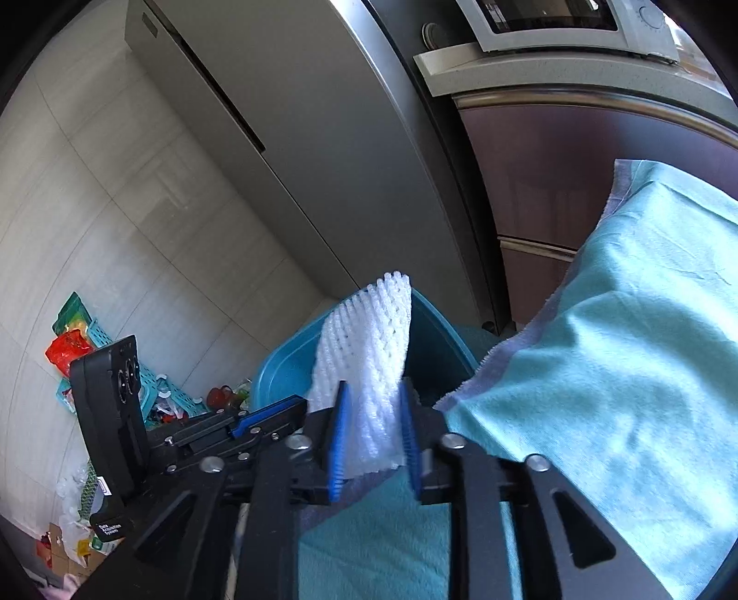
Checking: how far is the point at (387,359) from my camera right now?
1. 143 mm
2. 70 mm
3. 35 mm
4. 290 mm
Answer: 1.
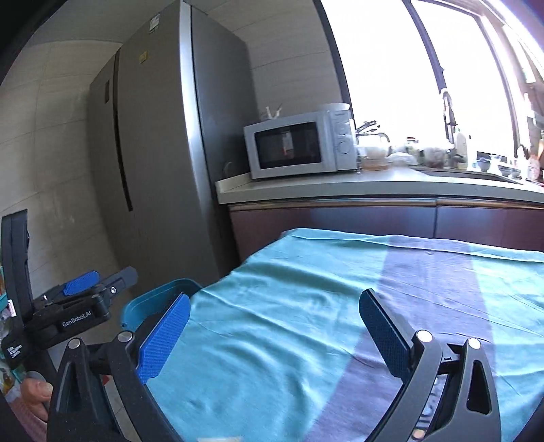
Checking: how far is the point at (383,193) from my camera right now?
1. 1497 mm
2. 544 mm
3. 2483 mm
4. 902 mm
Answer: 2.
